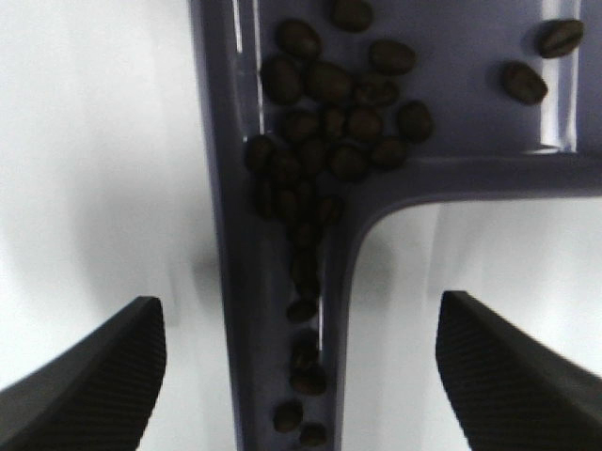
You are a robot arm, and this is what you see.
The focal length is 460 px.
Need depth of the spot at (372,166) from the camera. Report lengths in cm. 12 cm
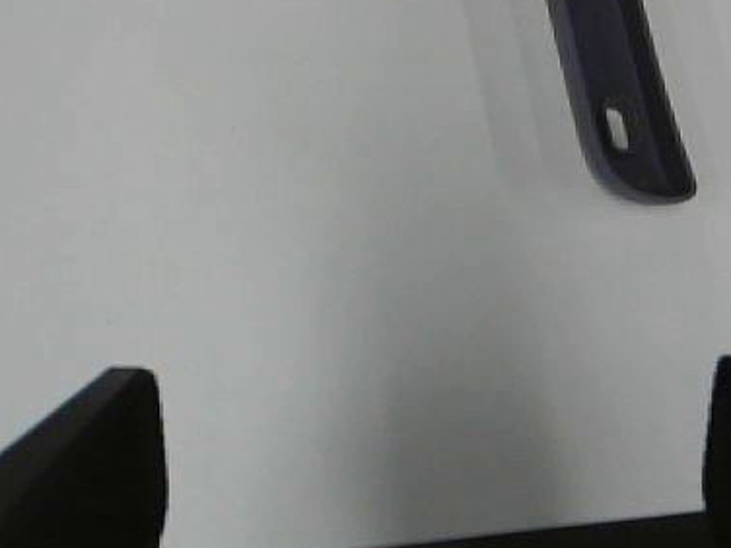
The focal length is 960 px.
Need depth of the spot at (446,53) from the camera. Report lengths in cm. 32 cm
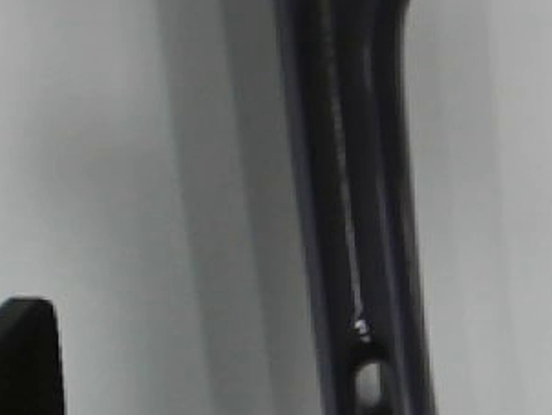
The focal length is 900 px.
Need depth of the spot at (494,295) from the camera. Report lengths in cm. 26 cm
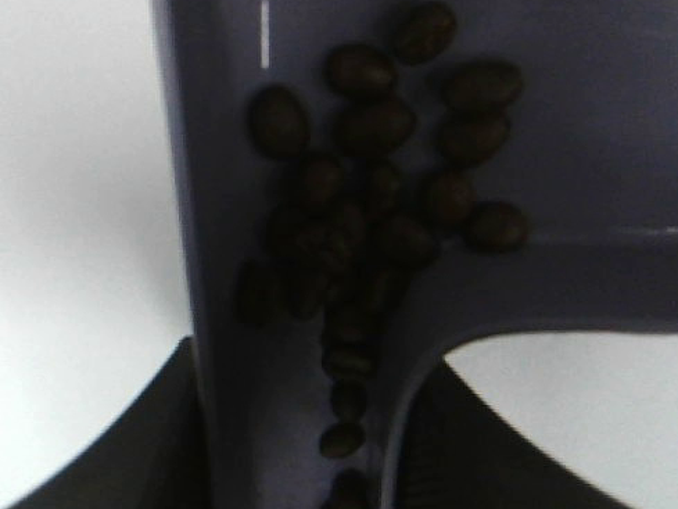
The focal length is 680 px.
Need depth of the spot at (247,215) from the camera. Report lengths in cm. 11 cm
